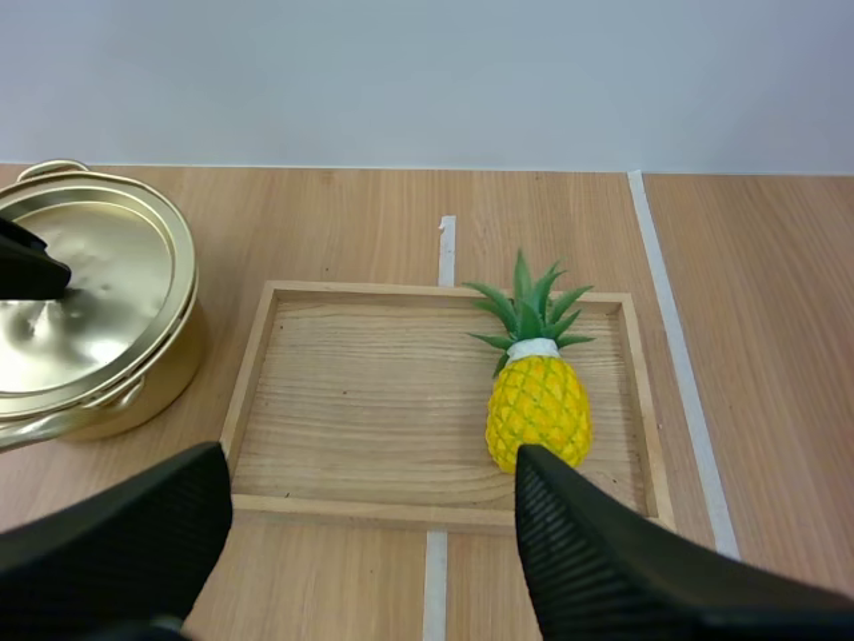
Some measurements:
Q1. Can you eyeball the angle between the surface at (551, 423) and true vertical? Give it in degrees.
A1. 77

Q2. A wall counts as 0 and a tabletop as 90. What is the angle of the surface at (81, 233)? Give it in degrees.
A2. 89

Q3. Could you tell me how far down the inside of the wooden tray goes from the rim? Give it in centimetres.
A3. 1.5

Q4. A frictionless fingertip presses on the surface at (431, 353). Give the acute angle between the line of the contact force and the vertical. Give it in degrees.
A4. 1

